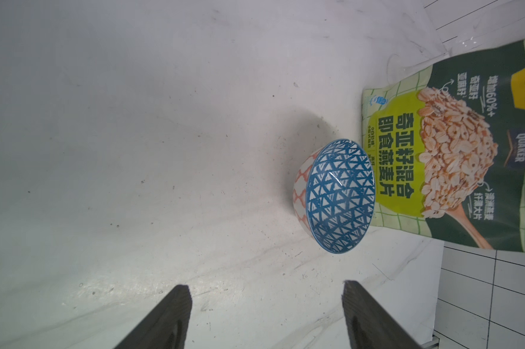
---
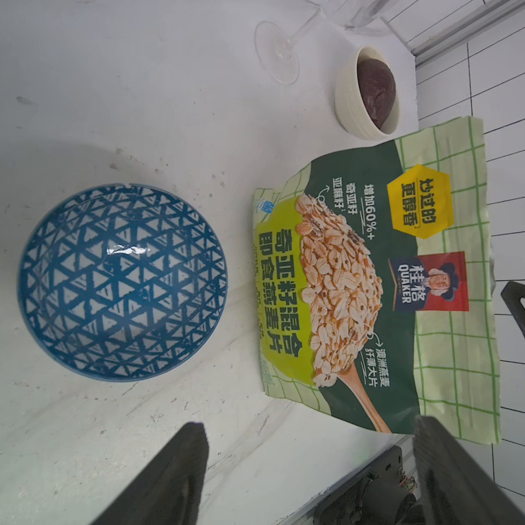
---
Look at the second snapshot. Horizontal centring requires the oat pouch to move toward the left.
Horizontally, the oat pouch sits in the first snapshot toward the right.
